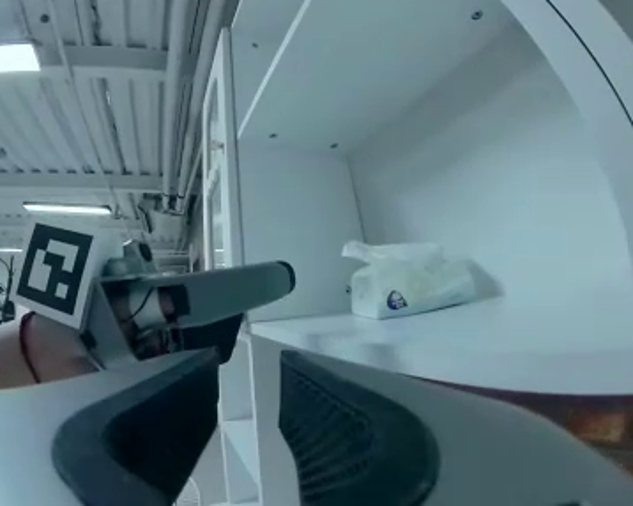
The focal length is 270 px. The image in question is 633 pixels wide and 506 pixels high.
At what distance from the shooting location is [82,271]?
12.0 centimetres

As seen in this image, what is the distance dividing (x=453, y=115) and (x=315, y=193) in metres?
0.260

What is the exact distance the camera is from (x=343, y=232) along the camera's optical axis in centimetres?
50.6

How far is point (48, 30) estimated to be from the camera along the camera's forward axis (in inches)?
29.22

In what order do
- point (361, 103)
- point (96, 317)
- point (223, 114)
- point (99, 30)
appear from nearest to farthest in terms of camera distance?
point (96, 317) → point (361, 103) → point (223, 114) → point (99, 30)

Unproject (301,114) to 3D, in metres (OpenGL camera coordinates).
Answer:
(-0.017, 0.215, -0.385)

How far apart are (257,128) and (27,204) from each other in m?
3.888

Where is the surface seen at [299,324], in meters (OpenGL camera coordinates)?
(-0.019, -0.088, -0.328)

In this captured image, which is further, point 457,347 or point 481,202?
point 481,202

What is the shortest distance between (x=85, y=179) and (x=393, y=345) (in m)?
3.669

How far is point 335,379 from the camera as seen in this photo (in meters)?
0.088

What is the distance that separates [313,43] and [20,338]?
390mm

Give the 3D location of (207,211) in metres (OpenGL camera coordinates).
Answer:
(-0.268, 0.102, -0.620)

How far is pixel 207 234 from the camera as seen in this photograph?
0.606 meters

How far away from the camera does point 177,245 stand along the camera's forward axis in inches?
127.58

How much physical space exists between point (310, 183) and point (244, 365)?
0.460 m

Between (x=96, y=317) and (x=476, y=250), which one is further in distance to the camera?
(x=476, y=250)

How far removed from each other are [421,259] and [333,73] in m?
0.259

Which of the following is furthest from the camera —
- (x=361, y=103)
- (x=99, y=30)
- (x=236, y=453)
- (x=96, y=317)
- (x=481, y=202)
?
(x=99, y=30)

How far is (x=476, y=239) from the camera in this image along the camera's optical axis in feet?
1.128

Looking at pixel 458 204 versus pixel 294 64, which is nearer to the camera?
pixel 294 64

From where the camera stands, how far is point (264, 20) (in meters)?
0.461

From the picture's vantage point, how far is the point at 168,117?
1451 mm
